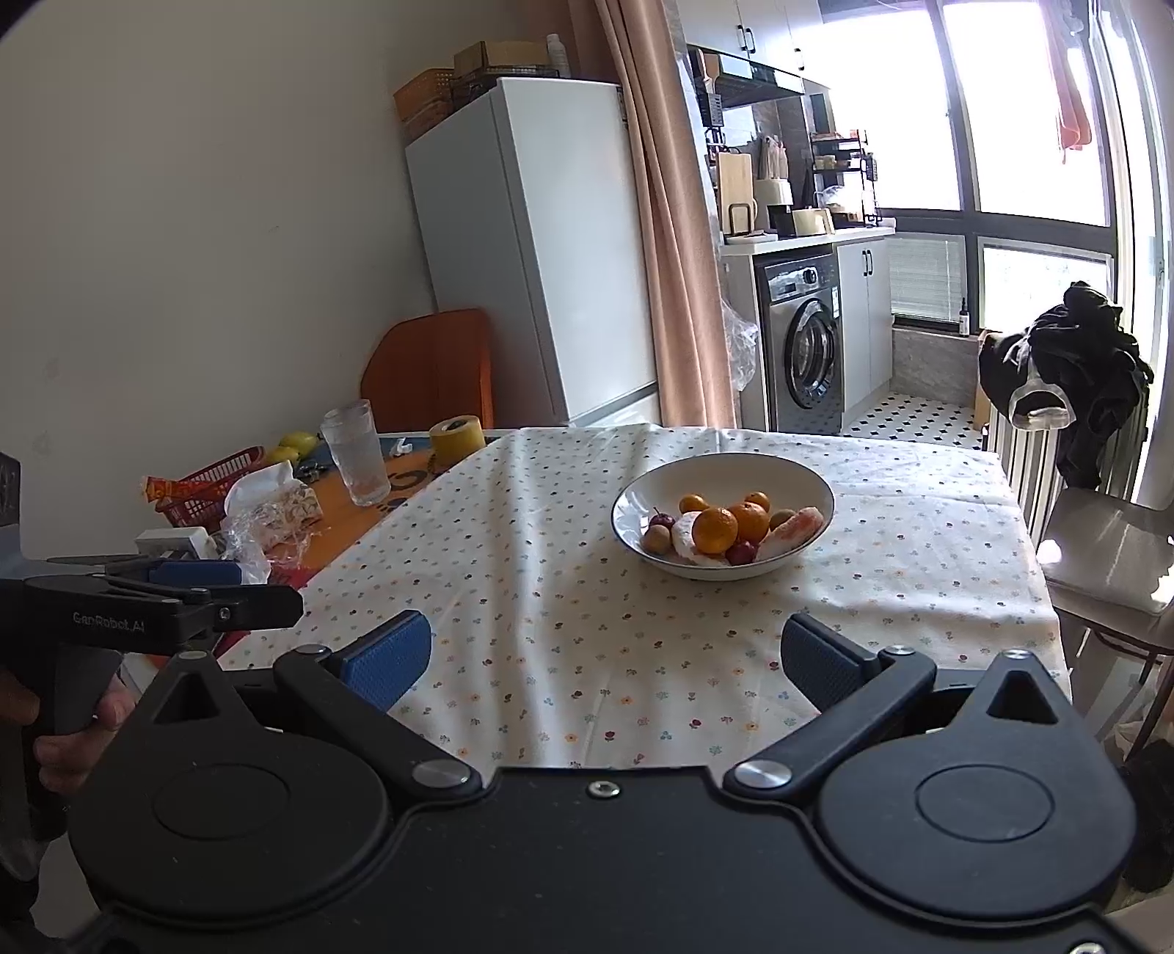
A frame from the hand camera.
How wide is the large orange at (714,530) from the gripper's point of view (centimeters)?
Close to 3.7 cm.
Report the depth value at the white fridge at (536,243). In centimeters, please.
The white fridge at (536,243) sits about 115.1 cm away.
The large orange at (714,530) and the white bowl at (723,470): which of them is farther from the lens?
The white bowl is more distant.
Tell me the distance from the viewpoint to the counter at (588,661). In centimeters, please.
I'd say 39.5 cm.
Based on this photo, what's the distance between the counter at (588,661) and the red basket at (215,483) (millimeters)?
About 721 mm apart.
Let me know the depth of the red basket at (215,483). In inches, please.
Approximately 28.9 in.
